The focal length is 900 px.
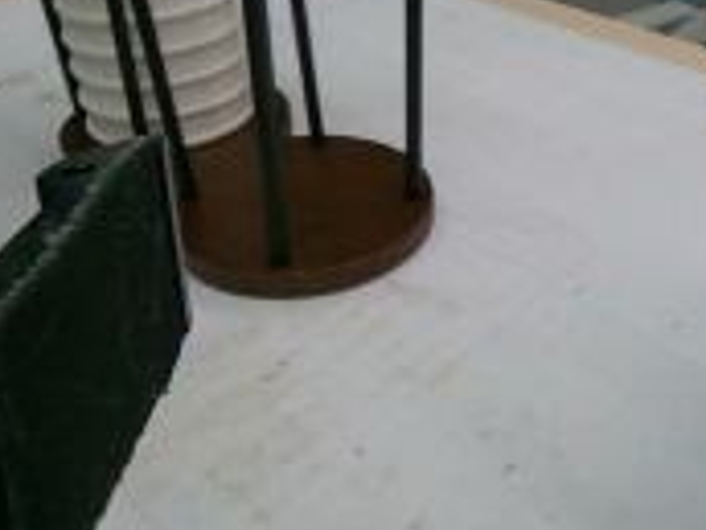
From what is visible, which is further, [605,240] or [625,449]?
[605,240]

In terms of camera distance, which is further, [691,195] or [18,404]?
[691,195]

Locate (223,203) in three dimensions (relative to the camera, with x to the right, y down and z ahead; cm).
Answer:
(-5.1, -2.5, 36.8)

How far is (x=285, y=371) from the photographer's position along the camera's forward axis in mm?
299

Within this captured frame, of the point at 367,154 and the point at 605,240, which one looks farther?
the point at 367,154

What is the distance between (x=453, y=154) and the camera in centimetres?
40.8

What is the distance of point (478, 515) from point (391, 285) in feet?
0.35

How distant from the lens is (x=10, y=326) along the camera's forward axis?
0.07 meters

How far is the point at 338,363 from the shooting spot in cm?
30.1

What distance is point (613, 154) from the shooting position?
1.305 feet

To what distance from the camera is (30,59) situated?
0.54 metres

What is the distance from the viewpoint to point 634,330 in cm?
30.0

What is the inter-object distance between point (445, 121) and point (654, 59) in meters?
0.14

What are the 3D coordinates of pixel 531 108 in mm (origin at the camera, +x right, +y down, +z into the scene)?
(91, -79, 442)

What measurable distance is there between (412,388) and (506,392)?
30 millimetres

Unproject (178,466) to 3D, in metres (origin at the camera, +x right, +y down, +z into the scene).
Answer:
(-0.050, 0.058, 0.270)

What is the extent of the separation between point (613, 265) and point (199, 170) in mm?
178

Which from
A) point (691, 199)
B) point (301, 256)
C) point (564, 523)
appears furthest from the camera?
point (691, 199)

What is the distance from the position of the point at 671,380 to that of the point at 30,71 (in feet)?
1.31

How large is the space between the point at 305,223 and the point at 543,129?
0.460 ft

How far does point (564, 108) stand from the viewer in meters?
0.44

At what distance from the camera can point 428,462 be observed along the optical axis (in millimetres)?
262

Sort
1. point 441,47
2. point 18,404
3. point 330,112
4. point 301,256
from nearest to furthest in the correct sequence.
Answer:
1. point 18,404
2. point 301,256
3. point 330,112
4. point 441,47
